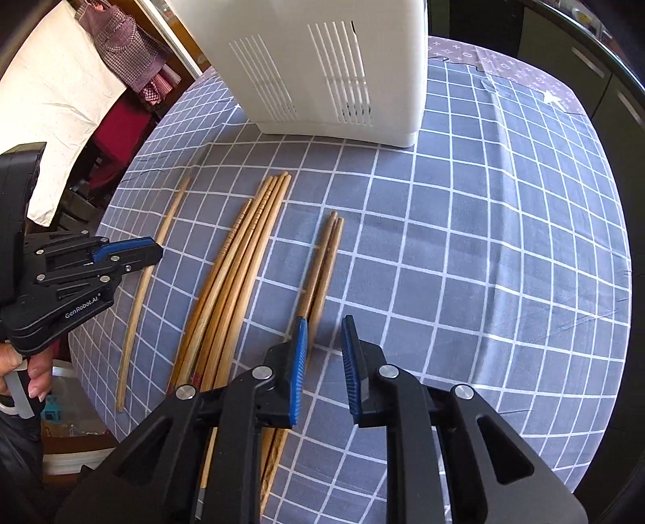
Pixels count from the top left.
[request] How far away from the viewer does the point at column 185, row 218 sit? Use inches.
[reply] 7.4 inches
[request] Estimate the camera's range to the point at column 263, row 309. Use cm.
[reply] 14.5 centimeters
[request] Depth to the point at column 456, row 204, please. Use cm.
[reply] 13.3 centimeters
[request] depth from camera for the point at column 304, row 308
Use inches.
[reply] 5.4 inches
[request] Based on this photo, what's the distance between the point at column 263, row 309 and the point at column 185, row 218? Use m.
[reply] 0.113 meters
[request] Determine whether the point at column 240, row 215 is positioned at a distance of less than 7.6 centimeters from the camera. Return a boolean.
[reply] false
